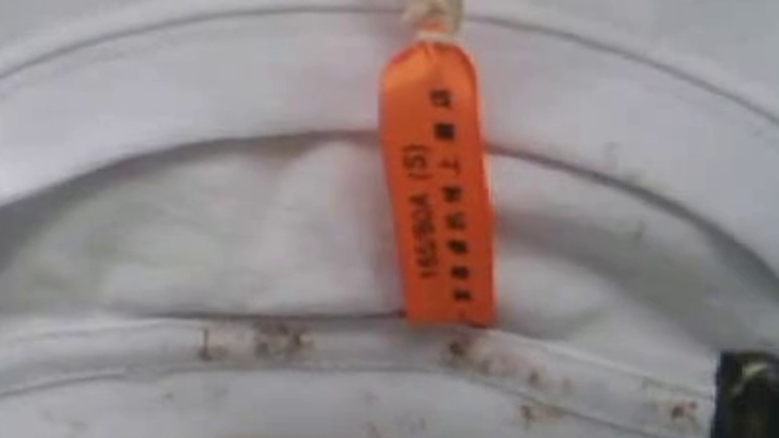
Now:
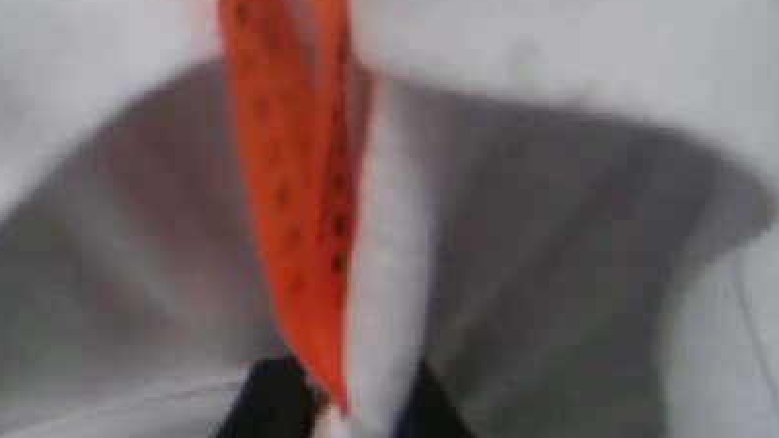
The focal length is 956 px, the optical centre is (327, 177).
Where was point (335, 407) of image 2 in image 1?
moved
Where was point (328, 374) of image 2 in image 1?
moved
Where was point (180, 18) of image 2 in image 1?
[327, 83]
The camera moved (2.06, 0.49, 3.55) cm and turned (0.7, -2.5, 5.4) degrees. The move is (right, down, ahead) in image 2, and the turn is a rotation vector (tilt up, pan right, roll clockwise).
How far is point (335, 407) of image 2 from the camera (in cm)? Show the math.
Same point in image 1: it moved, so can't triangulate
Depth ~ 9.9 cm
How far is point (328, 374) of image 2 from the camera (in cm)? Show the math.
Same point in image 1: it moved, so can't triangulate
Depth ~ 10.2 cm
